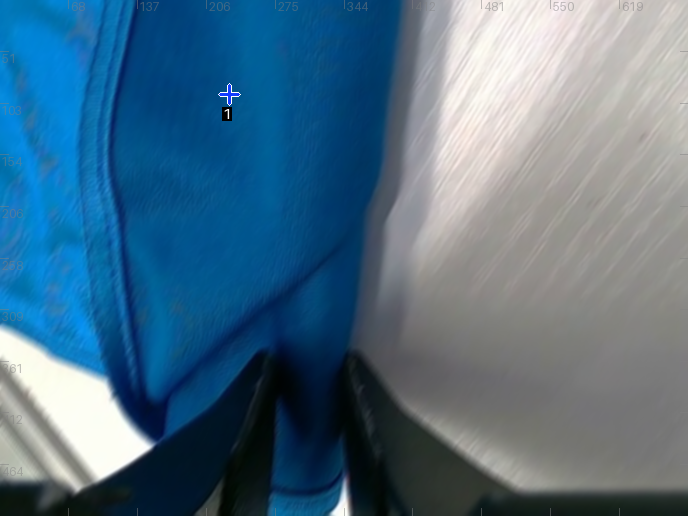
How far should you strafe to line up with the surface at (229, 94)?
Approximately 1.6cm left.
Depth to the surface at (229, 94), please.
About 14.0cm from the camera.
